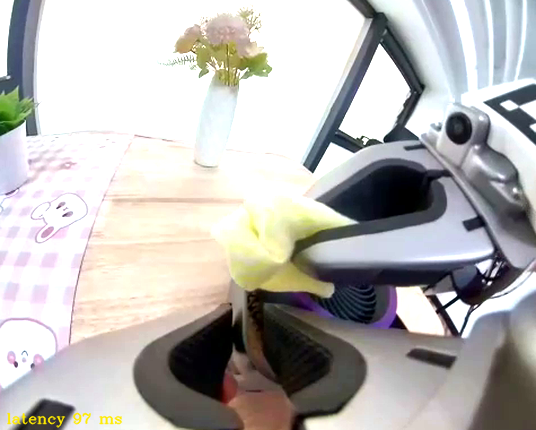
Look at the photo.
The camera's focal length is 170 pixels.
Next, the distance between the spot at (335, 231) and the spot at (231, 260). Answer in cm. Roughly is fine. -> Best guess: 5 centimeters.
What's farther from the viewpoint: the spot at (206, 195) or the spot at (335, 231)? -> The spot at (206, 195) is the more distant one.
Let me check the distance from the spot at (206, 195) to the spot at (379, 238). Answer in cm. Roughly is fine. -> That's roughly 27 centimeters.
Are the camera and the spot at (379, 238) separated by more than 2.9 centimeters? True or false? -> True
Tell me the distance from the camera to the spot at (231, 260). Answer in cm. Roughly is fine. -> Depth: 7 centimeters.
